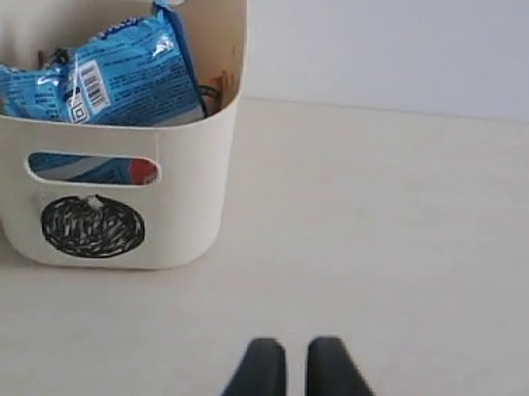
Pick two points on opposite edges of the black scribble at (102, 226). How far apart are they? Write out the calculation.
Physical span: about 6.6 cm
Opposite edges: (42, 226), (143, 226)
Span in pixels = 143 - 42 = 101 px
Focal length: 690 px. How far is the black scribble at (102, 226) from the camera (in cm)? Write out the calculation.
Depth = focal length * physical span / span in pixels = 690 * 6.6 / 101 = 45.1 cm
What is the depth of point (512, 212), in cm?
59.6
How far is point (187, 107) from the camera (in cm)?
49.9
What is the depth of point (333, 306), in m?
0.50
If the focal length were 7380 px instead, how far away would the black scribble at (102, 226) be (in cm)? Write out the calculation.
Depth = focal length * physical span / span in pixels = 7380 * 6.6 / 101 = 482.3 cm
